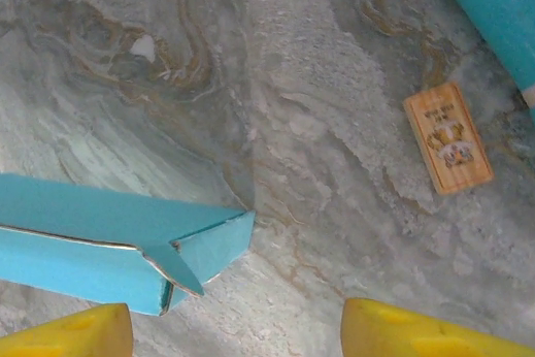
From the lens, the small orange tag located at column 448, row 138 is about 9 in away.
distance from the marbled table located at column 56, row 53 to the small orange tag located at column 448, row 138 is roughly 11 in
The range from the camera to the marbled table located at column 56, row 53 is 13 in.
